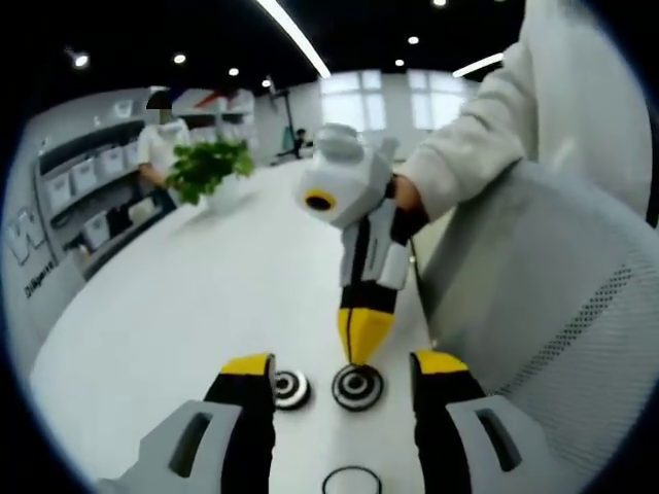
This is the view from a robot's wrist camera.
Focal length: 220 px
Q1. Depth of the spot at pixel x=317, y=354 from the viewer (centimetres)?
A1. approx. 21.3 cm

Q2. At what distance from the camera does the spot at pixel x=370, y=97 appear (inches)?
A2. approx. 159.3 in

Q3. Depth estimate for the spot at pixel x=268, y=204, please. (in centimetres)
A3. approx. 71.2 cm

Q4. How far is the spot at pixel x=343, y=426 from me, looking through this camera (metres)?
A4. approx. 0.142 m

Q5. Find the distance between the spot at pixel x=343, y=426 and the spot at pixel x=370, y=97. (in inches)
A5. approx. 213.3 in

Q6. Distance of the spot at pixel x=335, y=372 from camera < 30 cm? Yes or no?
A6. yes

